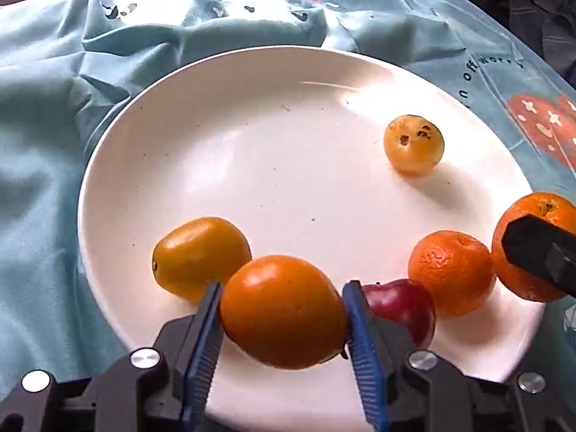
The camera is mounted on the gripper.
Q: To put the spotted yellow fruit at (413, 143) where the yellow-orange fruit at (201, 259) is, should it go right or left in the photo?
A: left
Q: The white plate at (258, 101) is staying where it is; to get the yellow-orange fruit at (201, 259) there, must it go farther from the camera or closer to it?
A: farther
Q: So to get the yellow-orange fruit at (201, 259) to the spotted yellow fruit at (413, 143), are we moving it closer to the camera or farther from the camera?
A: farther
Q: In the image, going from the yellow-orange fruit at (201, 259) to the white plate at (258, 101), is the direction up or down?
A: up
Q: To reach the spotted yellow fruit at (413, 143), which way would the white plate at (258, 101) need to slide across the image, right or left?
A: right
